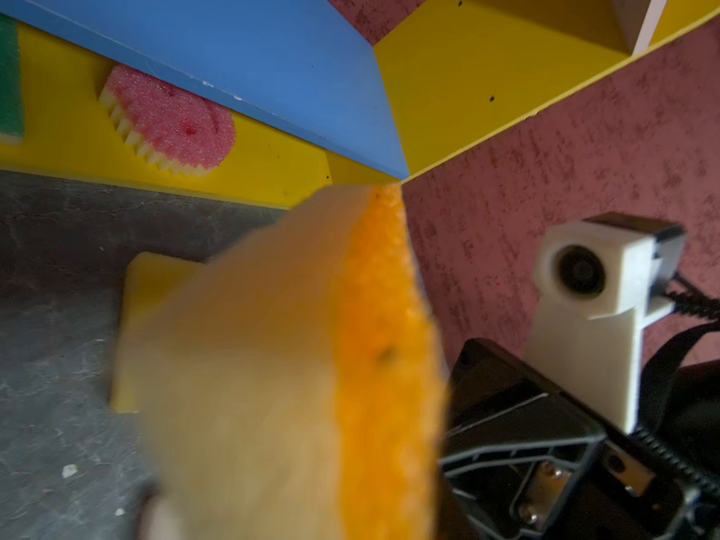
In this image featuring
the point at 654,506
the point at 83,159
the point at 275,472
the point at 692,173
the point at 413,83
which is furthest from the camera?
the point at 692,173

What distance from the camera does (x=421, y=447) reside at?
7.1 cm

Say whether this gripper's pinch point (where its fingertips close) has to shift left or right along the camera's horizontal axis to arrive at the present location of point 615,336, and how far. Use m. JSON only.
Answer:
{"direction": "right", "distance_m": 0.107}

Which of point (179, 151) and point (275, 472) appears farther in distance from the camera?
point (179, 151)

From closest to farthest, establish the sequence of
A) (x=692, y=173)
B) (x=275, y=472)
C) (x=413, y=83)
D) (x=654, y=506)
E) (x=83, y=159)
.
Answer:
1. (x=275, y=472)
2. (x=654, y=506)
3. (x=83, y=159)
4. (x=413, y=83)
5. (x=692, y=173)

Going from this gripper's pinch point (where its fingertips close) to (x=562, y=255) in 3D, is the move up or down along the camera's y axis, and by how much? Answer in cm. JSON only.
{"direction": "up", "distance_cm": 5.6}

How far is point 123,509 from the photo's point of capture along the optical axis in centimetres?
21.2

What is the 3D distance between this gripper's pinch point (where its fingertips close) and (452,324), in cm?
71.5

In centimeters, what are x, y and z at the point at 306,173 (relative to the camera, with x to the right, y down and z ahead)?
(-8.2, -13.7, 46.3)

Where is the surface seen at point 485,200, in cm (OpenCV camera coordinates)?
(29.1, -14.9, 70.6)

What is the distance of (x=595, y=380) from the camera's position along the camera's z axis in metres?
0.137

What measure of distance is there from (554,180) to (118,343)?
2.443 ft

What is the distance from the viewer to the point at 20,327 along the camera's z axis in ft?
0.647

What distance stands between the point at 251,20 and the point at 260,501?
0.990 ft

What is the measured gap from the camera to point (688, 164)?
524mm

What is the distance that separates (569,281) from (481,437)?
0.070 meters

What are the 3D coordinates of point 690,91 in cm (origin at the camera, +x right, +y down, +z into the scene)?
(55.9, -28.3, 51.8)

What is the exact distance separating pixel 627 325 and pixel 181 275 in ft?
0.968

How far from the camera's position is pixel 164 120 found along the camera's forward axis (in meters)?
0.262

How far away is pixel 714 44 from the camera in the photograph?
1.640 feet

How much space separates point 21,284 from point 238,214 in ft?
0.621

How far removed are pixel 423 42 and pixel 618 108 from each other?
42.3cm

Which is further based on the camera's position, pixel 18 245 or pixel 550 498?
pixel 18 245

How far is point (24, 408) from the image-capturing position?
189mm

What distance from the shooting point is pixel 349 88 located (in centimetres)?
35.5

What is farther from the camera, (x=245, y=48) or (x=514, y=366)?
(x=245, y=48)

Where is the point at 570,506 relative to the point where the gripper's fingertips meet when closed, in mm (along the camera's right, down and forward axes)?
(90, 42, 34)
